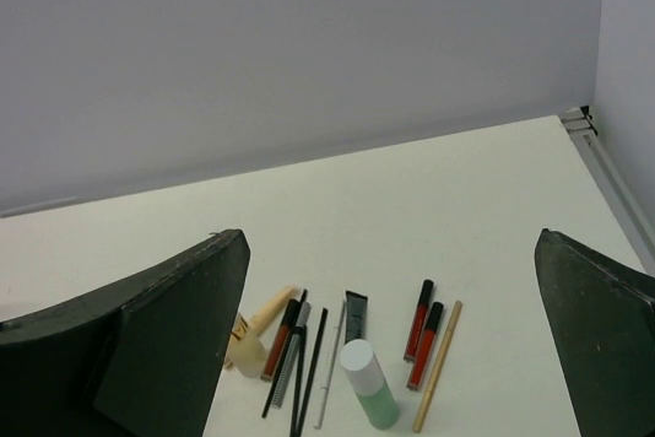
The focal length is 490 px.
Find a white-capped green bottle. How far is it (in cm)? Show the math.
Position in the image: (358, 359)
Endpoints: (355, 391), (384, 378)
Span in pixels = sqrt((384 - 355)**2 + (391 - 378)**2) = 32 px
Physical span ~ 2.8 cm
Distance = focal length * physical span / span in pixels = 490 * 2.8 / 32 = 42.9 cm
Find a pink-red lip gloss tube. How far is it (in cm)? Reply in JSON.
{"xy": [423, 302], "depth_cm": 56.4}
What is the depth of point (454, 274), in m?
0.60
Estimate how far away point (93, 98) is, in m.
0.78
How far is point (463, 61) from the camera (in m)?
0.77
